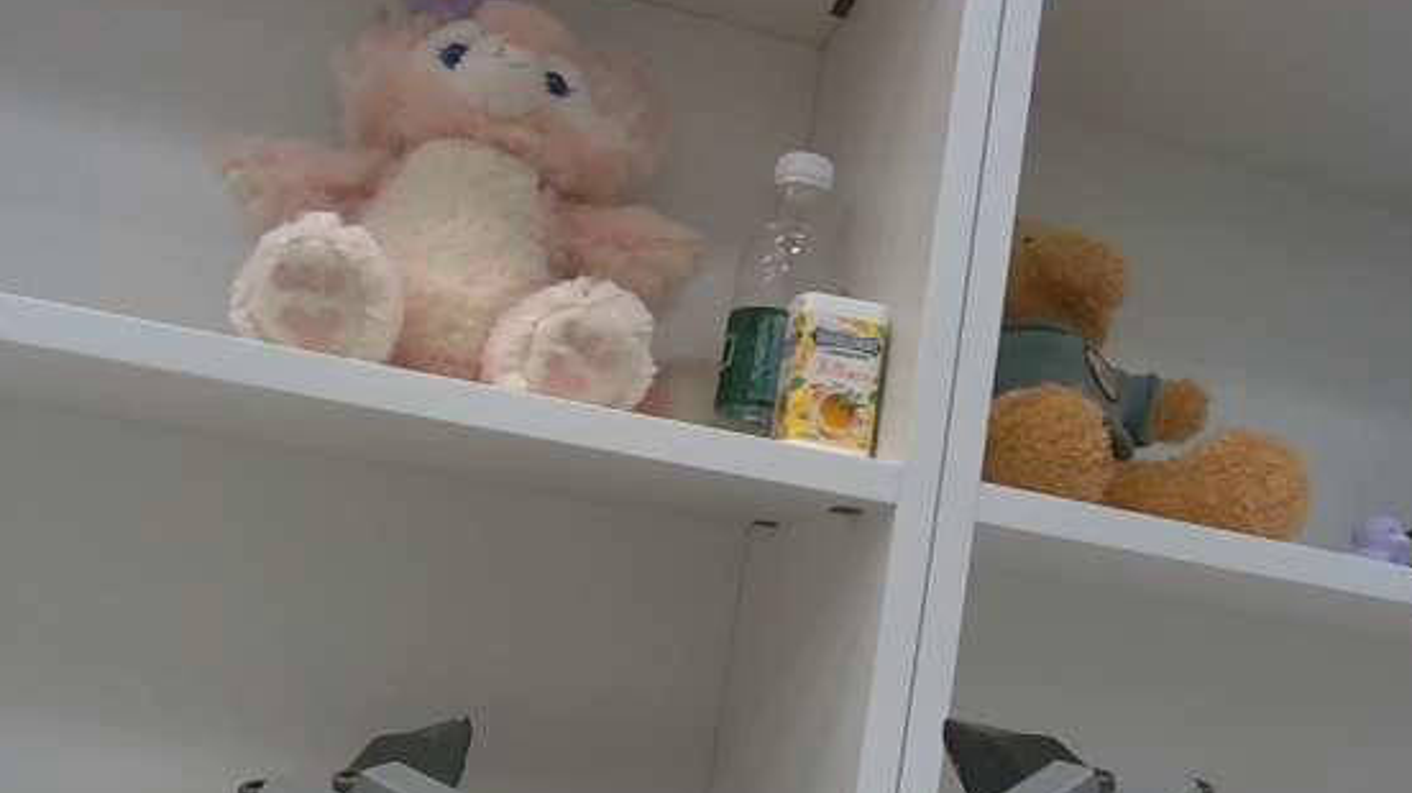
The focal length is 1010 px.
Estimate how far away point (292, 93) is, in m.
0.630
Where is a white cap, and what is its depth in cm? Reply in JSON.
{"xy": [801, 167], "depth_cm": 54.9}
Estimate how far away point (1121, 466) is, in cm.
57.5
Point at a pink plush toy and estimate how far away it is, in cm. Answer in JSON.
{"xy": [464, 244], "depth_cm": 50.2}
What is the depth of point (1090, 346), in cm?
60.6
